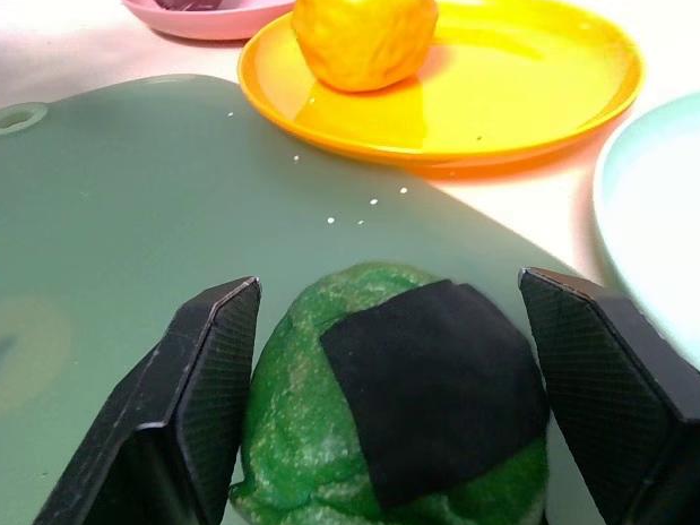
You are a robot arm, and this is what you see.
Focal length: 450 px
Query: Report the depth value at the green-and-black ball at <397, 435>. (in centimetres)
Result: It's about 6.6 cm away.
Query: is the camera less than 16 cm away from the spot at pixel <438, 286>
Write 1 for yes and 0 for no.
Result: 1
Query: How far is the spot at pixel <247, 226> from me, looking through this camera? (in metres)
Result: Somewhere near 0.167 m.
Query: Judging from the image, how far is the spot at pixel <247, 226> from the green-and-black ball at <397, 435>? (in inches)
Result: My estimate is 4.6 in.
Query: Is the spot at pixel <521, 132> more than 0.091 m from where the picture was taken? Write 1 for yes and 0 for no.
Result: 1
